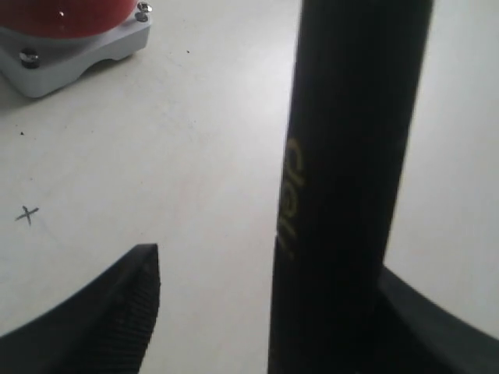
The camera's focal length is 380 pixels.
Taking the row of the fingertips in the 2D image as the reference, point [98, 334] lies below it.
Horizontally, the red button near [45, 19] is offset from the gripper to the left.
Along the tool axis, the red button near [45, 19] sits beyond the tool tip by 9.2cm.
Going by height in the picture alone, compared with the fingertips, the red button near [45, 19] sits higher.
